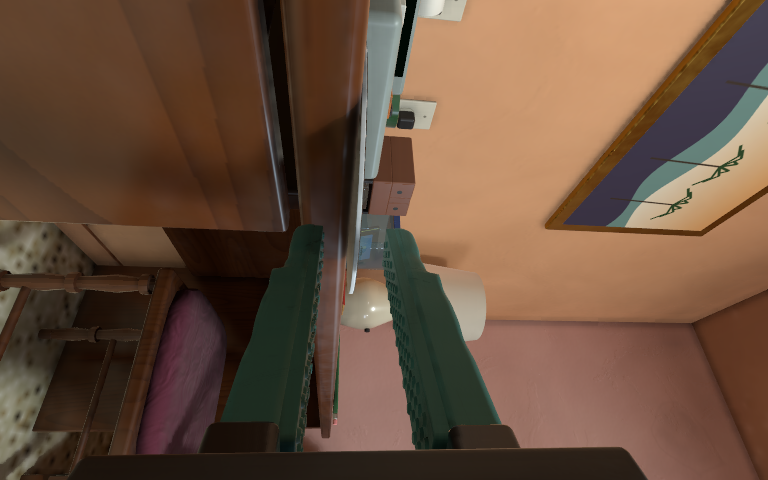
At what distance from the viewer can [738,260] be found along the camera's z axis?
1410 mm

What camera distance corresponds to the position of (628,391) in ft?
5.794

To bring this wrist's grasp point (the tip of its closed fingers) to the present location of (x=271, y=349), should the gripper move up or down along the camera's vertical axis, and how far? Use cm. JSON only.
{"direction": "down", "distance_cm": 2.3}

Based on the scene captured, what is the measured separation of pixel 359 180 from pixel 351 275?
4.3 centimetres

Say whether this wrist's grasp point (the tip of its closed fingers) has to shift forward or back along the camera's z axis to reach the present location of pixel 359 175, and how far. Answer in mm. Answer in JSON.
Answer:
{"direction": "back", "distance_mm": 27}

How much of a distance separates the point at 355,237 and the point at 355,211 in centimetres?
1.0

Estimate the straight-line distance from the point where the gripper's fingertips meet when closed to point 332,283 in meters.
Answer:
0.102

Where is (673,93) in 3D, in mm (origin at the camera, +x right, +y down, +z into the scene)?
(544, -275, 760)

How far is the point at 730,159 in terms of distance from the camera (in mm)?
923

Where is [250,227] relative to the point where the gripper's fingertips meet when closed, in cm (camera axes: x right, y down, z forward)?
(-5.9, -0.9, 4.8)

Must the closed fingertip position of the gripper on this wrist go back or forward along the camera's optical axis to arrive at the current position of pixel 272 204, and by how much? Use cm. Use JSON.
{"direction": "forward", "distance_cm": 3.1}

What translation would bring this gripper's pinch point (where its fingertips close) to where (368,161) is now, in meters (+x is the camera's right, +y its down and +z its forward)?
(-0.003, -0.081, 0.239)

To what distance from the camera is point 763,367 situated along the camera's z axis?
1.645 meters

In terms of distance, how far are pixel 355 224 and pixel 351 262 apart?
0.088 feet

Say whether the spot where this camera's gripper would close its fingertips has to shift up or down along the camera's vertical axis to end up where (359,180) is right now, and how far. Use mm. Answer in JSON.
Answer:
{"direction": "up", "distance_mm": 23}

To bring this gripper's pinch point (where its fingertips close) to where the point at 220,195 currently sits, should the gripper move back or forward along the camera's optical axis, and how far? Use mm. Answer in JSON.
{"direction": "forward", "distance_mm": 23}

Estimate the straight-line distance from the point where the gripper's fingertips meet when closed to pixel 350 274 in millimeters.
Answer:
15

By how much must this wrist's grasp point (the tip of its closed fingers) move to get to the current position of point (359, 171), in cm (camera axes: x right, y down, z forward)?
(0.4, -2.6, -2.7)

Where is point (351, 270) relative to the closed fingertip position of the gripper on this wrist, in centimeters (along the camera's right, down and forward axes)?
(-0.1, 1.1, -0.1)

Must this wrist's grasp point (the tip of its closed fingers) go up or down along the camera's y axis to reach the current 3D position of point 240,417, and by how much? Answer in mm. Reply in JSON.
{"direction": "down", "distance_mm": 31}
